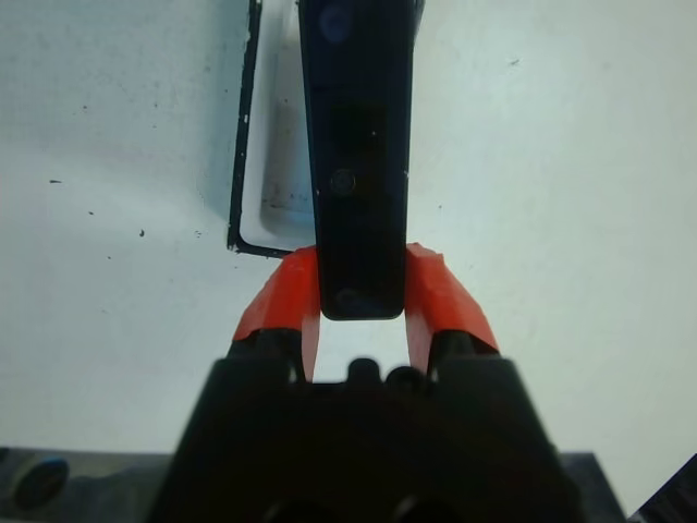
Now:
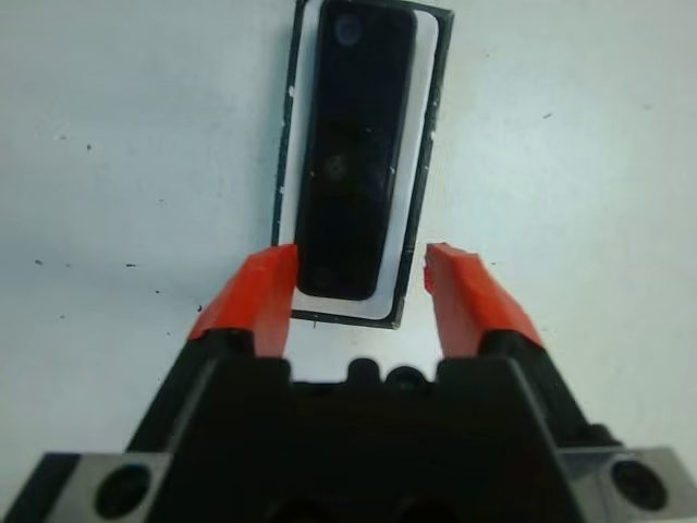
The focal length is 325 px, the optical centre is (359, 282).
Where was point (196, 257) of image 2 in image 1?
[134, 178]
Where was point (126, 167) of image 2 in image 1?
[37, 61]
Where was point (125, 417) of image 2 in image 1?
[69, 339]
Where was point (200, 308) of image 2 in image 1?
[143, 233]
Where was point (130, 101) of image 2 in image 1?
out of view
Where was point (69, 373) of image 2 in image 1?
out of view
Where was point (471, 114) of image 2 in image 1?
[441, 48]
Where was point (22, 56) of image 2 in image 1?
out of view
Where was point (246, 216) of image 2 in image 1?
[192, 135]
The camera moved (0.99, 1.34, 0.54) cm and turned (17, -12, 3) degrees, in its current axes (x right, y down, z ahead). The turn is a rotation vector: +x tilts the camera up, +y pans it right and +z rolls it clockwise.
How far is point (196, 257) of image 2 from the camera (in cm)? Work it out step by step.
In image 1: (134, 178)
Lens distortion: small
With the camera's turn undone = (134, 178) rotated by (-17, 12, -3) degrees = (228, 292)
Parallax in y = 292 - 257 = 35 px
Pixels from centre = 292 - 282 = 10 px
Depth = (focal length * move down - pixels from centre * move ahead) / parallax = (325 * 1.34 - 10 * 0.54) / 35 = (435.5 - 5.4) / 35 = 430.1 / 35 = 12.3 cm
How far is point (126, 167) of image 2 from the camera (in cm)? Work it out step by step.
In image 1: (37, 61)
Lens distortion: too large to triangulate
Depth by eye: about 11.9 cm
